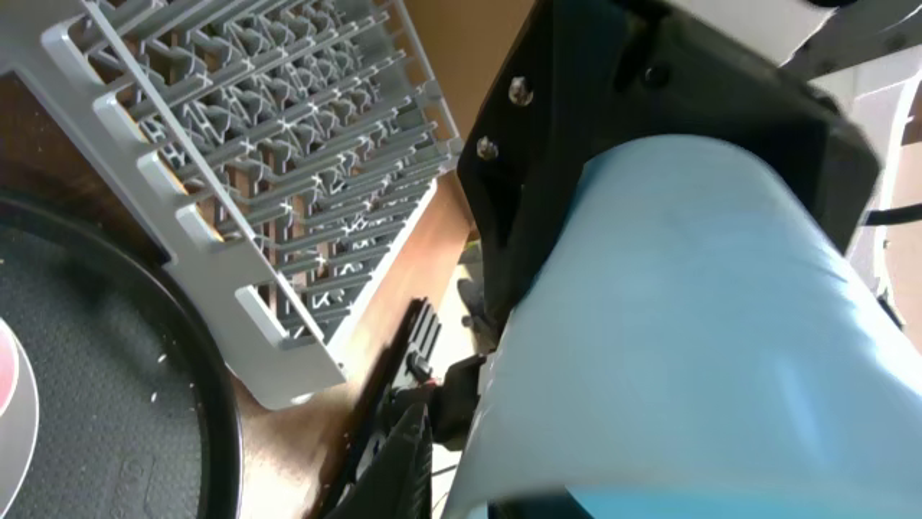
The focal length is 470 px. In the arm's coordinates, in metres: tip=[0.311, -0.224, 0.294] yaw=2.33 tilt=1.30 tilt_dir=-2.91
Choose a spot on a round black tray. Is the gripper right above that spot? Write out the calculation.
Round black tray: pixel (136, 459)
Going straight down, the gripper lands: left of the picture
Offset right in the picture ≈ 0.110 m
Offset up in the picture ≈ 0.023 m
Picture right, in the arm's axes = (cos(yaw), sin(yaw)) = (cos(2.33), sin(2.33)) = (-0.688, 0.725)
Picture up, in the arm's axes = (-sin(yaw), cos(yaw)) = (-0.725, -0.688)
Move = offset right × picture right + offset up × picture up = 0.110 × (-0.688, 0.725) + 0.023 × (-0.725, -0.688) = (-0.092, 0.064) m
Goal = tip + move = (0.311, -0.224) + (-0.092, 0.064) = (0.219, -0.160) m
Distance to move = √((-0.092)² + 0.064²) = 0.112 m
Lined up (within 0.02 m)? 0.112 ≥ 0.02, so no
